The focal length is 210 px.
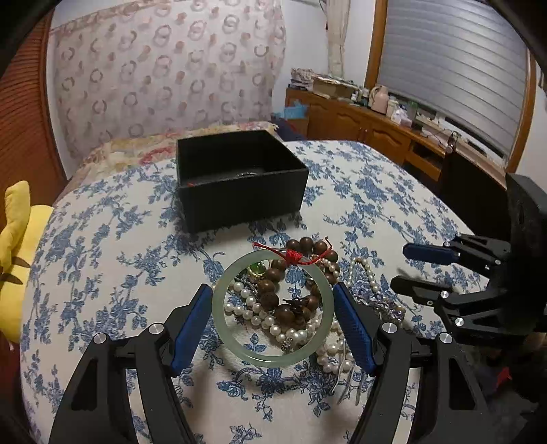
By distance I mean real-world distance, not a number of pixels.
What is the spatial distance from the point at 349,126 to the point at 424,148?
2.020ft

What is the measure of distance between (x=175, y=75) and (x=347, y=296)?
6.925 ft

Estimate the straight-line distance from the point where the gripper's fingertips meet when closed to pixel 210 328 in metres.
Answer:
0.059

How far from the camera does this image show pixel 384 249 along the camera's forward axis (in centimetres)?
21.3

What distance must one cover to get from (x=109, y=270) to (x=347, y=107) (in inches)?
68.50

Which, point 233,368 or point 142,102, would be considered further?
point 142,102

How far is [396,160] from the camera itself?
1153 mm

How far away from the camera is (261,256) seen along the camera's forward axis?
0.406 ft

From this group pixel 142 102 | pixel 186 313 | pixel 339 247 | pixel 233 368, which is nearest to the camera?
pixel 186 313

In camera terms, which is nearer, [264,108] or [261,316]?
[261,316]

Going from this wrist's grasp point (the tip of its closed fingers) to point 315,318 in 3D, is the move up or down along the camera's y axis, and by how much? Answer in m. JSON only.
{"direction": "down", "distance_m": 0.031}

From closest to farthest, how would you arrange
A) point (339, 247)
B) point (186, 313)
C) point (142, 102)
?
point (186, 313) < point (339, 247) < point (142, 102)

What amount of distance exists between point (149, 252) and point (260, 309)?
12.3cm

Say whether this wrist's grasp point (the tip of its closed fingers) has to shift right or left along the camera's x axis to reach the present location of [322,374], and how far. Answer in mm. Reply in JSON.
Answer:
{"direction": "right", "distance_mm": 35}

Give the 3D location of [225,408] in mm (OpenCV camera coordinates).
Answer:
(-31, 114, 98)

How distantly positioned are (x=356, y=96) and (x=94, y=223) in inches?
79.02

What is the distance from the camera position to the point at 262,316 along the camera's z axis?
0.144 meters

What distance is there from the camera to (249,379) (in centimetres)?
11.6

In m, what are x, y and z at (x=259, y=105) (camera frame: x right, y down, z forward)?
(-0.138, -1.323, 1.902)

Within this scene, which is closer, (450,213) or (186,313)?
(186,313)

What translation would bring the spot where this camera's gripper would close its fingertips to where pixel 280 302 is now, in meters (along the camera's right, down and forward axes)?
(0.006, 0.021, 0.031)

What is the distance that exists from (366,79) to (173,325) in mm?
2211

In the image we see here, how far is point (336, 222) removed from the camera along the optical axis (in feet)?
0.776

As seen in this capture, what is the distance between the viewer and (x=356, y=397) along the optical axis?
0.107 m

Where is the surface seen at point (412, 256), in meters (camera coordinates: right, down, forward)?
(0.141, 0.024, 0.179)

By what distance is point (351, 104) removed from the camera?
4.583 ft

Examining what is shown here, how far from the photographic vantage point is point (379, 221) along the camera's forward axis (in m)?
0.248
